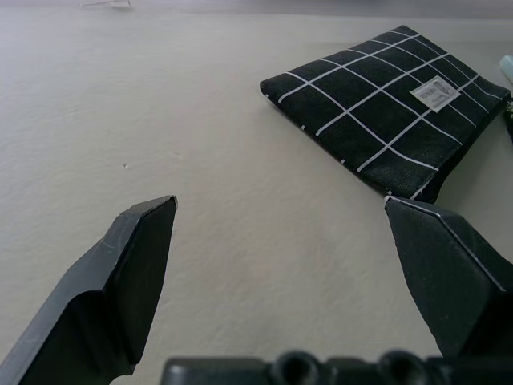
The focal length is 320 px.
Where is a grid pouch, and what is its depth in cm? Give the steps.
Position in the image: (390, 104)
Opposite edges: (328, 56), (463, 156)
Apparent size = sqrt((463 - 328)^2 + (156 - 56)^2) = 168 px
Physical size: about 12.4 cm
Distance from the camera = focal length * physical size / apparent size = 320 * 12.4 / 168 = 23.6 cm
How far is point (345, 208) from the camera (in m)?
0.18
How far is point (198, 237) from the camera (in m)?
0.15
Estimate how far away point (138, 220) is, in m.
0.07
